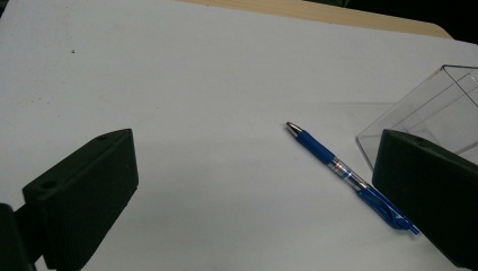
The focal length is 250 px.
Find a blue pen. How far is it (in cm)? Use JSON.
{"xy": [369, 194], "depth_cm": 21.9}
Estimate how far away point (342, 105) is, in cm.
28.9
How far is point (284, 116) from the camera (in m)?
0.253
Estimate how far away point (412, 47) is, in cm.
42.5
